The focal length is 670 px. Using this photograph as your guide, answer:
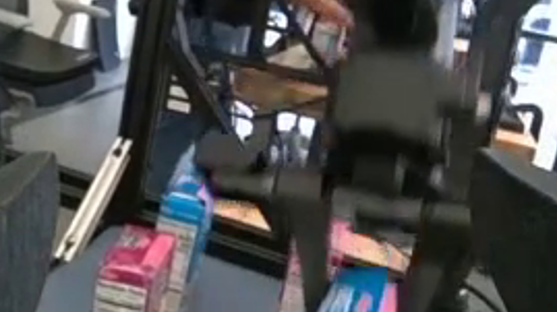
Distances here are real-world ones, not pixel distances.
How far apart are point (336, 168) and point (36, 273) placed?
0.811ft

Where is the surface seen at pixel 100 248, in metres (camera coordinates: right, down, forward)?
(-0.194, 0.100, 0.734)

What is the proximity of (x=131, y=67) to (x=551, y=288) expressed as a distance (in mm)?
686

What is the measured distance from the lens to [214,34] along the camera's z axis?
6.515ft

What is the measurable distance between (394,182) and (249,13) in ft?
5.630

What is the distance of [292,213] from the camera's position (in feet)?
1.052

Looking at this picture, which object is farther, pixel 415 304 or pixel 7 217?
pixel 415 304

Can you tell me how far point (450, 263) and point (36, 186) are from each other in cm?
25.3

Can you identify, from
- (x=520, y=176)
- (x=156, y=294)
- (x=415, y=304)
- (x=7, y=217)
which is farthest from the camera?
(x=156, y=294)

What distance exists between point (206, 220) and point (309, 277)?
309mm

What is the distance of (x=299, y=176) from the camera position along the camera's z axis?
330 mm

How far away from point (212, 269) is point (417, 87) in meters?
0.469

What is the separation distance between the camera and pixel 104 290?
0.470m

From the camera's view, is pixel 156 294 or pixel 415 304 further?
pixel 156 294

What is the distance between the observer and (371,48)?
0.342 metres

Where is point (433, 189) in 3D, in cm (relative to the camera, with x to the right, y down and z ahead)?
(7.1, 1.4, 32.2)

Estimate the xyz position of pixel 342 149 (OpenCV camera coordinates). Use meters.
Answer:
(0.030, -0.004, 0.330)

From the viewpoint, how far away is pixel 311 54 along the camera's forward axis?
1988 mm

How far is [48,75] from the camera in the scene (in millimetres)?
2418

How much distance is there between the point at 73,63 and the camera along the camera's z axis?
2.601 m

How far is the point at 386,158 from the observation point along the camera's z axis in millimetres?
326

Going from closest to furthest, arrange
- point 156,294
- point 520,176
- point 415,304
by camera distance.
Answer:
point 520,176 → point 415,304 → point 156,294
